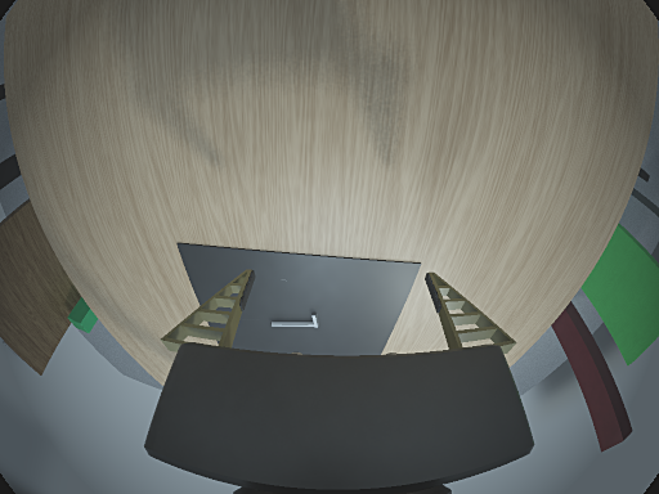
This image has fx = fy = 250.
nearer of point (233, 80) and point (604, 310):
point (233, 80)
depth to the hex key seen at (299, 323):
9.6 inches
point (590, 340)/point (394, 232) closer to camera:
point (394, 232)
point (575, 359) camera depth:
42.1 inches
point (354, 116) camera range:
5.2 inches
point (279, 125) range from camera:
5.4 inches
